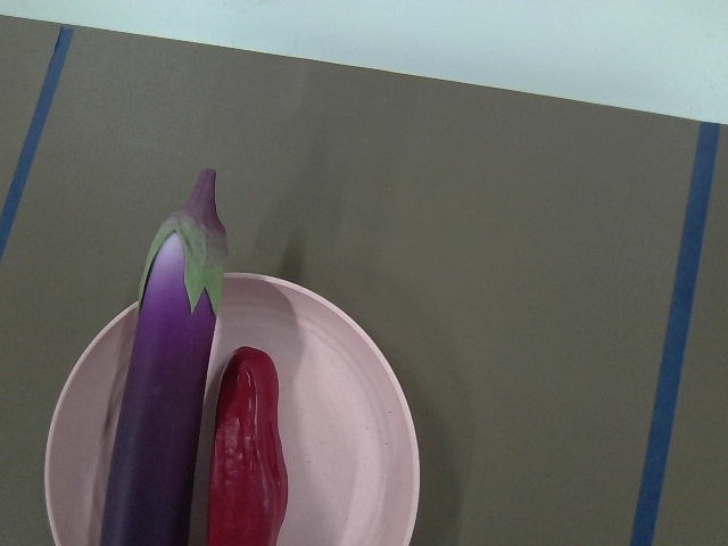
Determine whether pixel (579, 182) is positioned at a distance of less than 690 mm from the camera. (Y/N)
Y
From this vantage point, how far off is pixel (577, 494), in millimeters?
269 mm
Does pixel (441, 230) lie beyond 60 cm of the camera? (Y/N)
N
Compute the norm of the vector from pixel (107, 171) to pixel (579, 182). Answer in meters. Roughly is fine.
0.28 m
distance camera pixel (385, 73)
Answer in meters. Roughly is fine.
0.32 m
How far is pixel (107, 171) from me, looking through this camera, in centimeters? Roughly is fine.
33 cm
